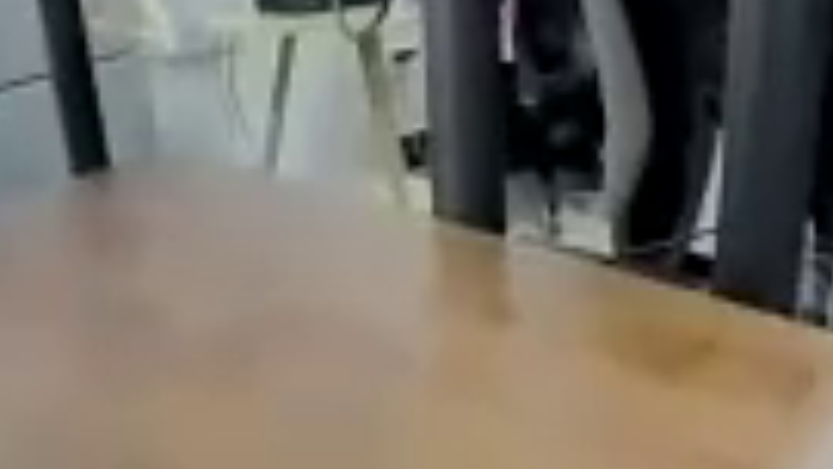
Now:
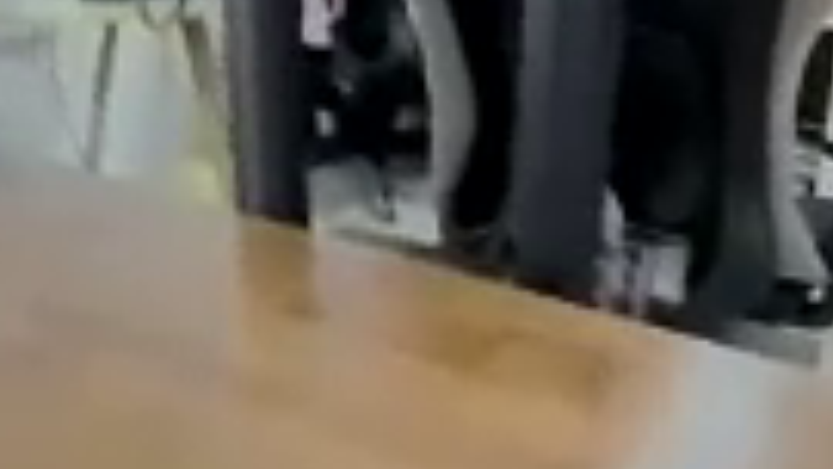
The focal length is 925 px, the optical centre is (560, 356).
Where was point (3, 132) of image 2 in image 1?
[184, 141]
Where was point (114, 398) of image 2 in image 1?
[322, 391]
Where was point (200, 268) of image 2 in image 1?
[398, 271]
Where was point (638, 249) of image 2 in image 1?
[829, 264]
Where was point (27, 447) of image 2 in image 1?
[238, 436]
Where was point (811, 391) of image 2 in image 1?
out of view
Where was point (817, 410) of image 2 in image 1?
out of view
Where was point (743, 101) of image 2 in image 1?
out of view
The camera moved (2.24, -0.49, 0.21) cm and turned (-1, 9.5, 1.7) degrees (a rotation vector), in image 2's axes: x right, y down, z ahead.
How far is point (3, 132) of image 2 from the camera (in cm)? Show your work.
Match in image 1: (184, 141)
Lens distortion: too large to triangulate
Depth by eye ≈ 175.7 cm
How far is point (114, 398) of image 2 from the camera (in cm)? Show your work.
Match in image 1: (322, 391)
Lens distortion: too large to triangulate
Depth by eye ≈ 37.5 cm
